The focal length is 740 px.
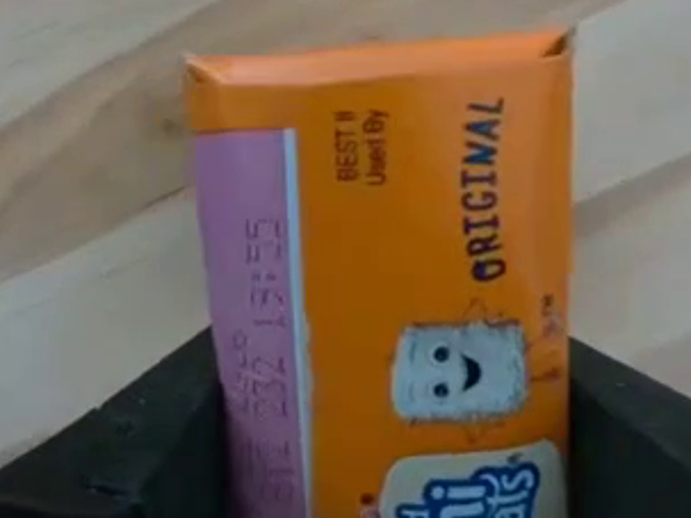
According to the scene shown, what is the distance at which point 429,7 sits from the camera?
191 millimetres

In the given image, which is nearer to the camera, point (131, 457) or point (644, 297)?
point (131, 457)

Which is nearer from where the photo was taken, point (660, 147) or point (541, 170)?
point (541, 170)

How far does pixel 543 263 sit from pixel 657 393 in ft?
0.064

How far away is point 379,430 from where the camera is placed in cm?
7.8

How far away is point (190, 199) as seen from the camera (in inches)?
7.93

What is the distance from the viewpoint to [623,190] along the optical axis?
0.203 meters

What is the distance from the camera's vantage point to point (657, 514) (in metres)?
0.071

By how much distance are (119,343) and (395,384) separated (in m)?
0.151

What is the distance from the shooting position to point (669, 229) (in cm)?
20.6

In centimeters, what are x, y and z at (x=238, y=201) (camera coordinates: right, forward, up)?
(-1.1, 7.6, 0.6)

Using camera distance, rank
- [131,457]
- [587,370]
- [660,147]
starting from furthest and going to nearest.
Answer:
1. [660,147]
2. [587,370]
3. [131,457]

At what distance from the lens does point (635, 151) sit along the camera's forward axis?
20.1cm

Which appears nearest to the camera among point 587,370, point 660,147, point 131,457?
point 131,457

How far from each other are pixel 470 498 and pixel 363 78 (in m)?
0.045

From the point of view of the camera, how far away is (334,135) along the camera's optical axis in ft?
0.237

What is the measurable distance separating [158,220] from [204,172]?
0.129m

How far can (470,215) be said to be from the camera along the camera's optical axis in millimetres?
74

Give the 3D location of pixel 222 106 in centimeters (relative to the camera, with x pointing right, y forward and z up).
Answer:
(-1.3, 7.5, 1.6)

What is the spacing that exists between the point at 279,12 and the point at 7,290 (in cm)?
10.9

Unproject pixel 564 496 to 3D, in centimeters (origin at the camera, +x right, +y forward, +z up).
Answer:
(2.4, 8.5, -2.6)

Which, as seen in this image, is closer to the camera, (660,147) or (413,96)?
(413,96)

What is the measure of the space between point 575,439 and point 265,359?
3.6 centimetres
